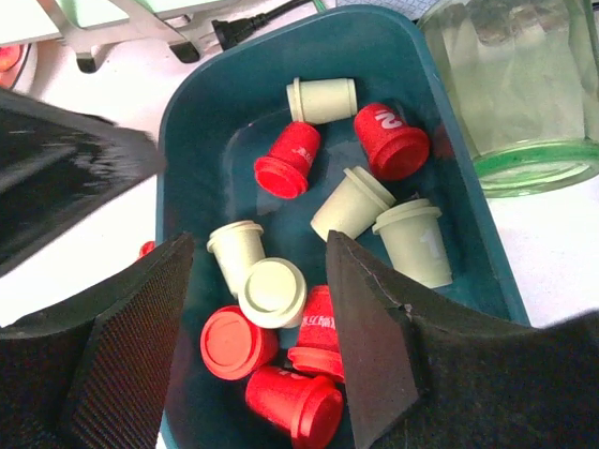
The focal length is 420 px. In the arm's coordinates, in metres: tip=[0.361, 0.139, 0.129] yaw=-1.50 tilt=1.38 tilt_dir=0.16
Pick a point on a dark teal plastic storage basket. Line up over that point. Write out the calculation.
Dark teal plastic storage basket: pixel (224, 119)
Spot straight below the gripper: (323, 301)
Error right in the image: about -0.064 m
Error up in the image: about 0.139 m
Image right, in the arm's axes = (cos(yaw), sin(yaw)) = (cos(-1.50), sin(-1.50)) = (0.071, -0.997)
Image up, in the arm's axes = (-sin(yaw), cos(yaw)) = (0.997, 0.071)
Move = error right * image right + error up * image up = -0.064 * (0.071, -0.997) + 0.139 * (0.997, 0.071) = (0.134, 0.074) m
Goal = tip + move = (0.361, 0.139) + (0.134, 0.074) = (0.495, 0.213) m
Distance to move = sqrt(0.134^2 + 0.074^2) = 0.153 m
Lined up before the move (within 0.02 m)? 0.153 >= 0.02, so no
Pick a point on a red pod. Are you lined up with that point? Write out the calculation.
Red pod: pixel (281, 170)
Spot straight below the gripper: (323, 301)
Error right in the image: about -0.019 m
Error up in the image: about 0.082 m
Image right, in the arm's axes = (cos(yaw), sin(yaw)) = (cos(-1.50), sin(-1.50)) = (0.071, -0.997)
Image up, in the arm's axes = (-sin(yaw), cos(yaw)) = (0.997, 0.071)
Move = error right * image right + error up * image up = -0.019 * (0.071, -0.997) + 0.082 * (0.997, 0.071) = (0.080, 0.025) m
Goal = tip + move = (0.361, 0.139) + (0.080, 0.025) = (0.441, 0.164) m
Distance to move = sqrt(0.080^2 + 0.025^2) = 0.084 m
Lined up (within 0.02 m)? 0.084 >= 0.02, so no
